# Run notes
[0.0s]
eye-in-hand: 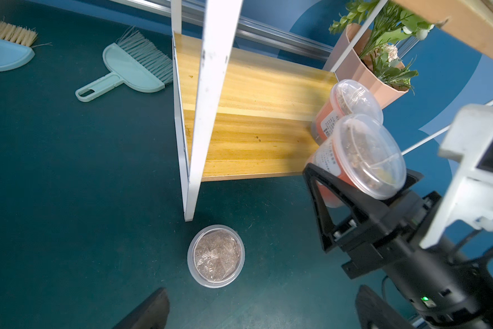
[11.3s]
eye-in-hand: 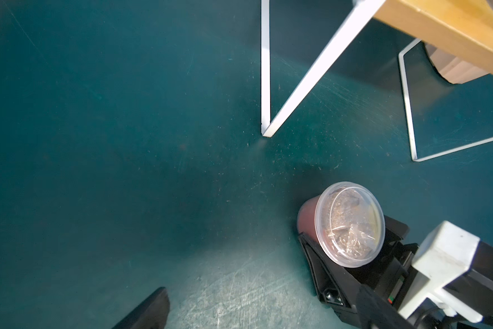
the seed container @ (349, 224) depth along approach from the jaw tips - 8.3 cm
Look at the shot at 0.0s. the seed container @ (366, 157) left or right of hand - right
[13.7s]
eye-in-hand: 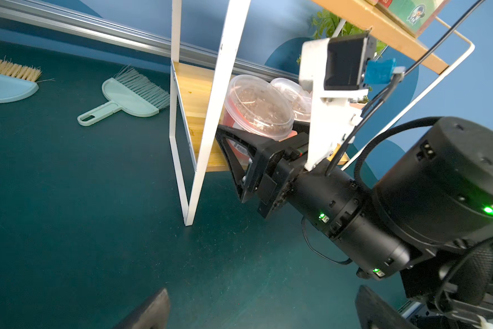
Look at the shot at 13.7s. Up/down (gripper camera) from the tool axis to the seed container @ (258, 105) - up
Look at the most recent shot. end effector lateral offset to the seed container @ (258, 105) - left: 0.4 cm
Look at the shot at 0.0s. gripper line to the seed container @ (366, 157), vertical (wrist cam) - up: 3.2 cm
